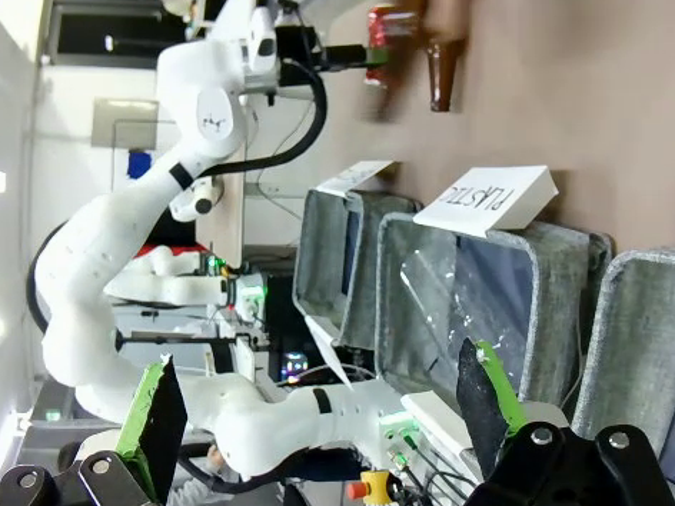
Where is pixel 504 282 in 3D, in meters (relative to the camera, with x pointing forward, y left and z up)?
(0.532, -0.176, -0.031)

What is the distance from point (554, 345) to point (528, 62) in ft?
1.011

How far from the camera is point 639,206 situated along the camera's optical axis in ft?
1.205

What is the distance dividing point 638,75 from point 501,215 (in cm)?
16.8

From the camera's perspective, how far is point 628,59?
14.47 inches

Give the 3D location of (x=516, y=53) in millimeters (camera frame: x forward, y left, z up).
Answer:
(529, -203, 219)

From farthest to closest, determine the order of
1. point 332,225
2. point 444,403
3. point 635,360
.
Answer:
point 332,225
point 444,403
point 635,360

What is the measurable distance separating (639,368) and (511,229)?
0.513 ft

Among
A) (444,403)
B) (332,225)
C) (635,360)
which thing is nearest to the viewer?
(635,360)

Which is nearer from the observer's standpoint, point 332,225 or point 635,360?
point 635,360

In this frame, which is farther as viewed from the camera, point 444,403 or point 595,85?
point 444,403

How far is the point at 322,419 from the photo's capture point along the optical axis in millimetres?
764

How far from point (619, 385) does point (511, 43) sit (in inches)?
15.26

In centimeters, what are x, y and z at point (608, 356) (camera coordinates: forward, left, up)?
(31.0, -18.1, -6.8)

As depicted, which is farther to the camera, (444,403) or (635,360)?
(444,403)

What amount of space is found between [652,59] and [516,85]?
20.8 centimetres

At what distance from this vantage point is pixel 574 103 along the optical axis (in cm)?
44.8

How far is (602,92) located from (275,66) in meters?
0.430

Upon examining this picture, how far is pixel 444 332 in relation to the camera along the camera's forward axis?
1.998 feet

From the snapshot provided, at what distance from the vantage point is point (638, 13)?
0.344 meters

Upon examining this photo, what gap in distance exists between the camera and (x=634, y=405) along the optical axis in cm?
33.1

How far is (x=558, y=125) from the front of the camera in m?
0.475

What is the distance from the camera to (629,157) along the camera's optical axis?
38.0 cm
